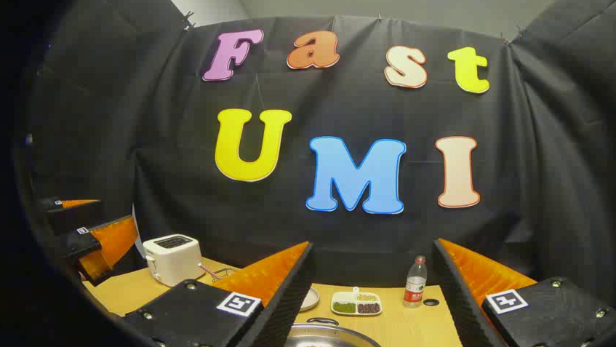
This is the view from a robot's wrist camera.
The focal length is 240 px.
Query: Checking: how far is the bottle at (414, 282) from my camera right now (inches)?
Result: About 23.3 inches.
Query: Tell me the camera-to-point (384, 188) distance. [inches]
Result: About 31.0 inches.
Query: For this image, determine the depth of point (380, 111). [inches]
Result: About 31.6 inches.
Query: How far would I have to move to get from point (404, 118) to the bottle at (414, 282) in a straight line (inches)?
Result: About 25.7 inches.
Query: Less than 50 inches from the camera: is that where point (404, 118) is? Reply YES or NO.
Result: YES.
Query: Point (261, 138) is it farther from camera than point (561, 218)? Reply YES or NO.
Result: YES.
